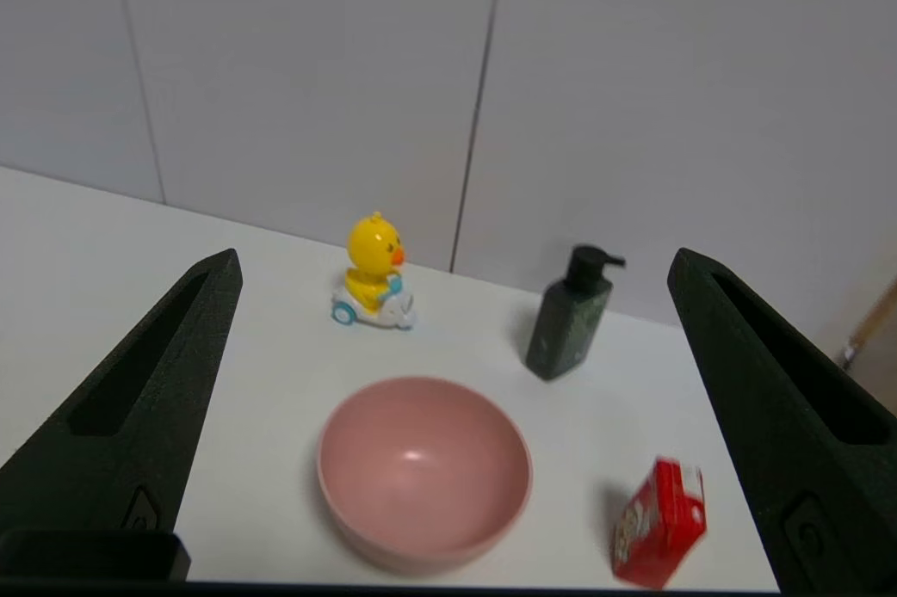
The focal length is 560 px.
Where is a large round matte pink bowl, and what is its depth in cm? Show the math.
Position in the image: (424, 458)
Opposite edges: (380, 382), (469, 560)
Size in pixels = sqrt((469 - 380)**2 + (560 - 382)**2) = 199 px
Physical size ~ 14.6 cm
Depth = focal length * physical size / size in pixels = 560 * 14.6 / 199 = 41.1 cm
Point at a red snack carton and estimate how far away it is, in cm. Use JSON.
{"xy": [662, 522], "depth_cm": 34.4}
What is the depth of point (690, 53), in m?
0.477
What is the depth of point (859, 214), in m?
0.517
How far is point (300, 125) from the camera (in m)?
0.626
